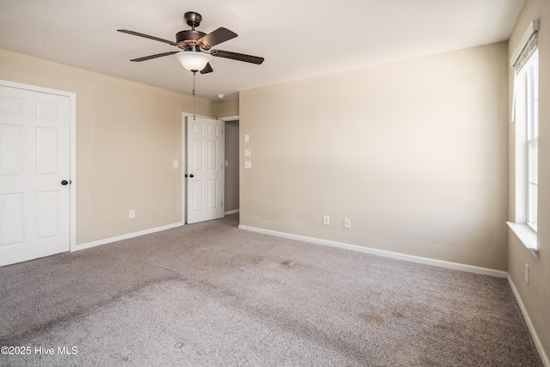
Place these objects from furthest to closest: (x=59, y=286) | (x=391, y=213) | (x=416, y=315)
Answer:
(x=391, y=213) > (x=59, y=286) > (x=416, y=315)

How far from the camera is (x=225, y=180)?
20.5 feet

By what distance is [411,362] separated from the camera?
1.67 metres

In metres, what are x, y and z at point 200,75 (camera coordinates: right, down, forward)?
(-1.05, -1.53, 3.99)

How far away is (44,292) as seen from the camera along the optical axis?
100 inches

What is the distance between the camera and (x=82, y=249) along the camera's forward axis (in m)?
3.83

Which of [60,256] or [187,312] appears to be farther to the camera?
[60,256]

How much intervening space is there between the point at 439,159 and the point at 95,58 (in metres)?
4.16

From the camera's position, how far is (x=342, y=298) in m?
2.46

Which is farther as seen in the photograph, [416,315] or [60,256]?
[60,256]

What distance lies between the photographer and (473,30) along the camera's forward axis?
261cm

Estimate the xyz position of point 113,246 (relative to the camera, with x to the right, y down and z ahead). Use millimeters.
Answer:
(-2269, 883, 3982)

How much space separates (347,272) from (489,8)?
8.71 feet

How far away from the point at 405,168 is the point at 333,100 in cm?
134

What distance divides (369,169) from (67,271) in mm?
3710

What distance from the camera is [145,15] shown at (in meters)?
2.36

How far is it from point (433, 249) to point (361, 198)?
1010mm

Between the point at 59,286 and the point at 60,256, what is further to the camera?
the point at 60,256

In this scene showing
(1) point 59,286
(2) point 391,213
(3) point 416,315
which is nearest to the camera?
(3) point 416,315

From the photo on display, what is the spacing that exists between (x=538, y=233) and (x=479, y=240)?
1.23 meters

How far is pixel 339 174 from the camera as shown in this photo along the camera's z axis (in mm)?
3922

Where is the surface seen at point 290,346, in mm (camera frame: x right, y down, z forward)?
(102, 1046, 1812)

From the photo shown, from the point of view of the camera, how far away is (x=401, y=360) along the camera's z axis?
169 cm
